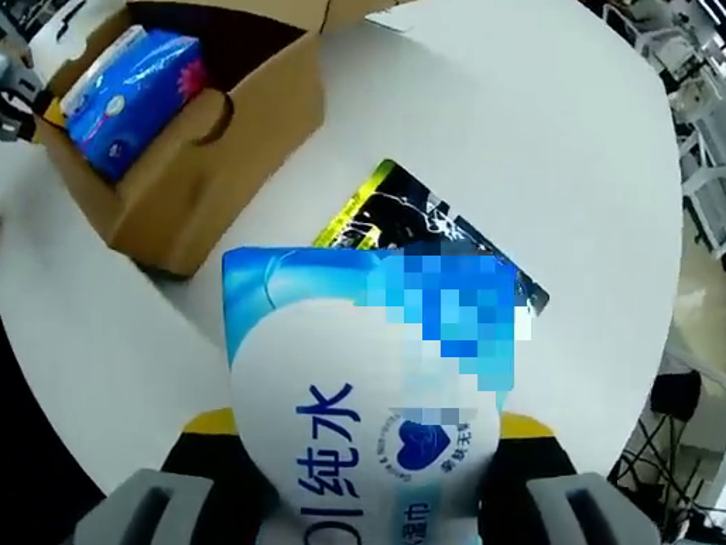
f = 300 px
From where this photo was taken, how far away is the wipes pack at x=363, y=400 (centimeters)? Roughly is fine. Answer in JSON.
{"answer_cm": 7}
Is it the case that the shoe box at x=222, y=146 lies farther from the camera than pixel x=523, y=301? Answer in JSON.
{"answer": false}
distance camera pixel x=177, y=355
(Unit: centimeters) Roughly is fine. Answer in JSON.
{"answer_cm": 18}
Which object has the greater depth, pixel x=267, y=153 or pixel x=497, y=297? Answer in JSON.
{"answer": "pixel x=267, y=153"}
